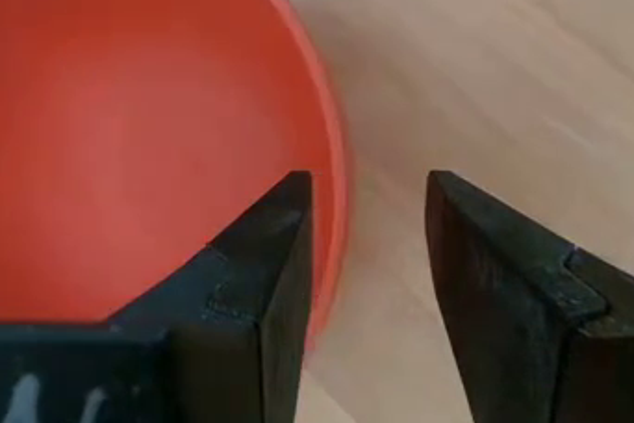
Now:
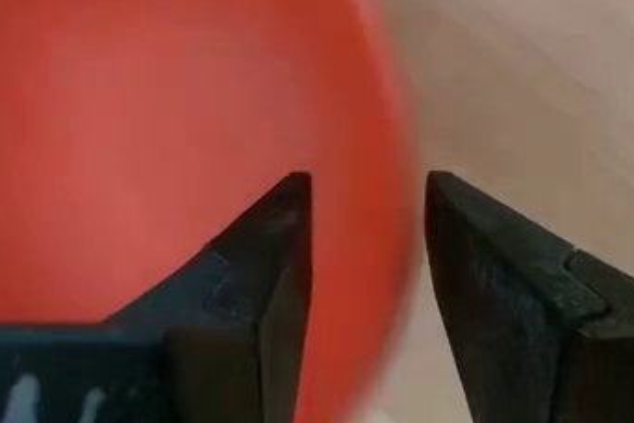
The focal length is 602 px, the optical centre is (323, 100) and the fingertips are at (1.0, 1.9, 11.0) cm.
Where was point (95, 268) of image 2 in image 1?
[95, 270]
